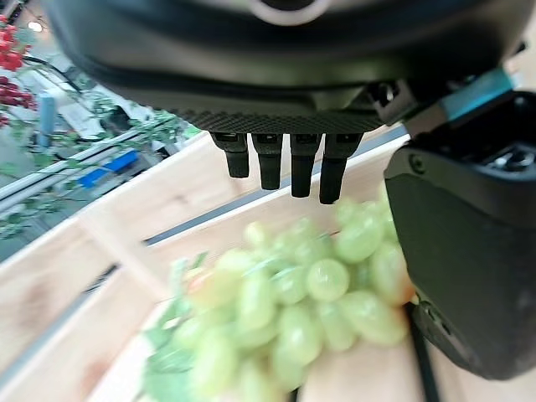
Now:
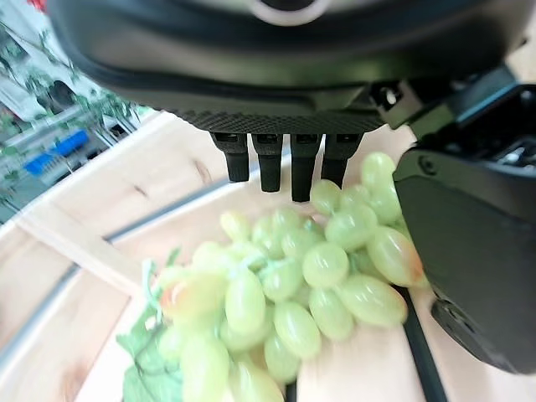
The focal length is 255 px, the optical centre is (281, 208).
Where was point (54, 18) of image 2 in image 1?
on the gripper
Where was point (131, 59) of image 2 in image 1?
on the gripper
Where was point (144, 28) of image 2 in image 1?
on the gripper
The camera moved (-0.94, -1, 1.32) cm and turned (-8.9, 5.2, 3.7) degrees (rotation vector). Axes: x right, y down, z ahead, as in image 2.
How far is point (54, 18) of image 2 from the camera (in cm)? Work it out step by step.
Match in image 1: it moves with the camera, so can't triangulate
Estimated depth ≈ 4.5 cm
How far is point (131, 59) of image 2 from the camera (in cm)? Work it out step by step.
Match in image 1: it moves with the camera, so can't triangulate
Estimated depth ≈ 4.9 cm
